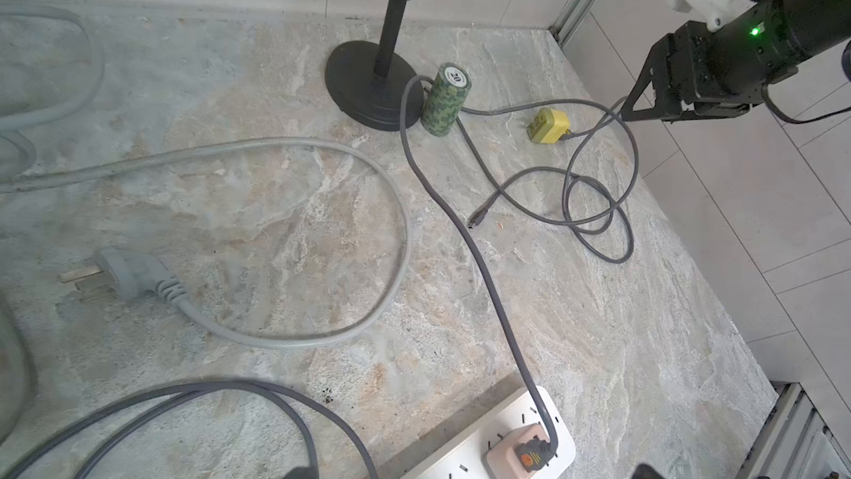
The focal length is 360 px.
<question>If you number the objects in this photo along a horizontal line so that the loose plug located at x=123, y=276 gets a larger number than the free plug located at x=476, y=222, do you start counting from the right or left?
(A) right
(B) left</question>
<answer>(A)</answer>
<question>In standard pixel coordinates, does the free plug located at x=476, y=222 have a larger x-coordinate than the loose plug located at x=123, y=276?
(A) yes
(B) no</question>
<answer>(A)</answer>
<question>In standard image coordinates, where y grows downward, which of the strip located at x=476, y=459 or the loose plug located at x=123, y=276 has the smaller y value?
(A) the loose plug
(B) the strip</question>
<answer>(A)</answer>
